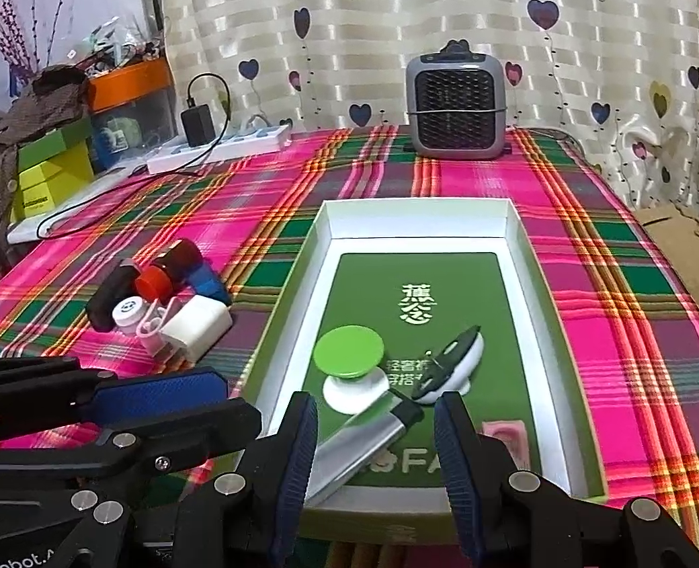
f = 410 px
The depth gap between the spot at (257, 240) and the farther spot at (404, 14) is 29.8 cm.
The spot at (419, 241) is farther from the camera than the spot at (392, 536) by 18.8 cm.
The range from the camera to the spot at (542, 35) is 62.2 cm.
From where the picture was taken, the spot at (538, 31) is about 62.0 cm away.
From the lens, the spot at (374, 130) is about 64.2 cm away.
A straight line from the spot at (392, 536) to the spot at (538, 31) would be 82.9 cm long.
The spot at (257, 240) and the spot at (404, 14) sit about 59.2 cm from each other.
